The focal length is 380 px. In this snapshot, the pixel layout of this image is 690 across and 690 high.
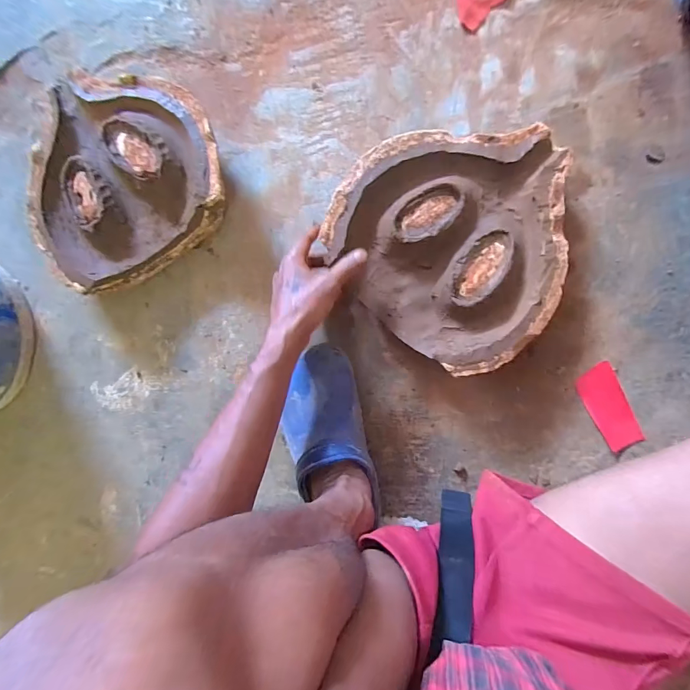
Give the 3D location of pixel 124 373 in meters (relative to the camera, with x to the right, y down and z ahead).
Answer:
(-0.319, 0.041, 0.548)

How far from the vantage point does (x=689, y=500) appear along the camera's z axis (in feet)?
1.11

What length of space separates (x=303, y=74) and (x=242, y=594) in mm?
569

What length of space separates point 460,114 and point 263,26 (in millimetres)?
283

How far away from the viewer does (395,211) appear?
43.8cm

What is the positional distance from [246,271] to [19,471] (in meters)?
0.47

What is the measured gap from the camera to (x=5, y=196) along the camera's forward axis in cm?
56.2

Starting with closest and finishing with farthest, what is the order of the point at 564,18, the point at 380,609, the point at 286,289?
the point at 380,609 < the point at 286,289 < the point at 564,18

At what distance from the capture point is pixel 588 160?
17.89 inches

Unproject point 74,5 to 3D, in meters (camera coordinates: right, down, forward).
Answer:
(-0.368, -0.462, 0.514)

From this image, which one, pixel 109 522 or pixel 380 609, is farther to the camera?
pixel 109 522

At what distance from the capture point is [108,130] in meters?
0.47

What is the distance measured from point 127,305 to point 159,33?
368mm

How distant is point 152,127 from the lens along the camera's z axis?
45.9 centimetres

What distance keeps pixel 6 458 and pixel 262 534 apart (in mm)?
594

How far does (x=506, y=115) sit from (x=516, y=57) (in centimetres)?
6.9

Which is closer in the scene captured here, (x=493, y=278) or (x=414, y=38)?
(x=493, y=278)

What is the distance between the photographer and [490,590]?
36.4 cm

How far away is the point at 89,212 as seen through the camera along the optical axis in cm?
47.8

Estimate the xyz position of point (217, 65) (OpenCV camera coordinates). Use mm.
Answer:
(-170, -374, 505)

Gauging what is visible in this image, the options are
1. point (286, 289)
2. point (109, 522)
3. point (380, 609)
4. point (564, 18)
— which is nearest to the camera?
point (380, 609)

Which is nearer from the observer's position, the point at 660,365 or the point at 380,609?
the point at 380,609

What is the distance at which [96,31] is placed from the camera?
20.17 inches
